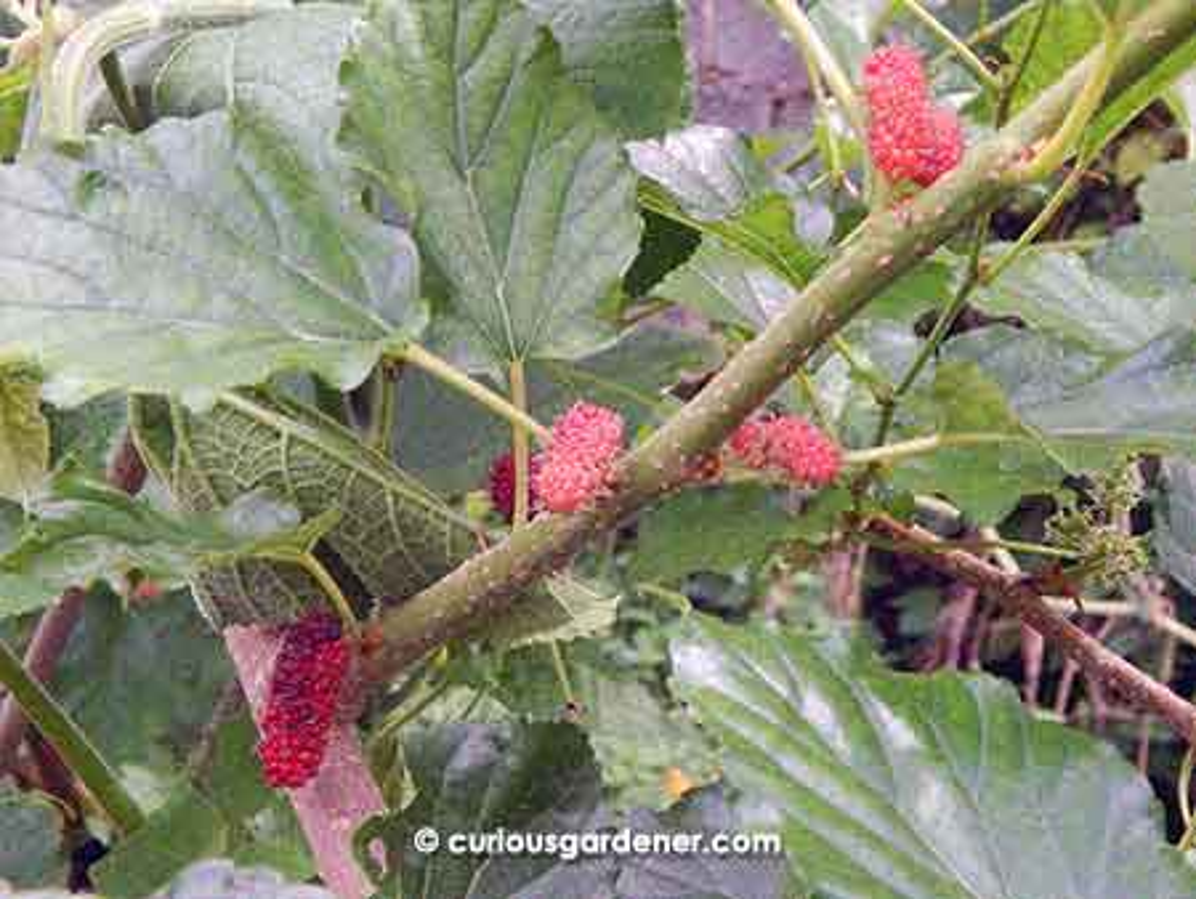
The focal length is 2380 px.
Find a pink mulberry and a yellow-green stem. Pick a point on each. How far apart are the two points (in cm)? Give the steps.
Pink mulberry: pixel (907, 121), depth ~ 32.3 cm
Yellow-green stem: pixel (928, 445), depth ~ 35.5 cm
Offset in the image plane ~ 4.5 cm
Depth offset = 35.5 - 32.3 = 3.2 cm
Straight-line distance = sqrt(offset in the image plane**2 + depth offset**2) = sqrt(4.5**2 + 3.2**2) = 5.5 cm
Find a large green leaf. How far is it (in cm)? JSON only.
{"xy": [314, 485], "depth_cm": 35.4}
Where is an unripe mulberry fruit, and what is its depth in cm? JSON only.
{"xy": [304, 700], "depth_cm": 35.1}
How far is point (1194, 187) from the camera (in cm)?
39.0
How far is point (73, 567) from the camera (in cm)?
32.6
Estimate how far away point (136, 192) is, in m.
0.334
